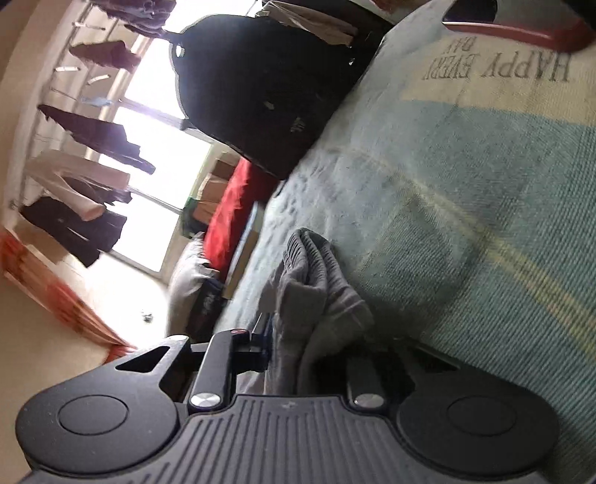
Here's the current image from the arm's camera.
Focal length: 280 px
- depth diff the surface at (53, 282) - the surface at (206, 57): 3.5 ft
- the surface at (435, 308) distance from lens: 0.3 ft
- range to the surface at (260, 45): 1.4 ft
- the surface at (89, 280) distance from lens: 7.1 ft
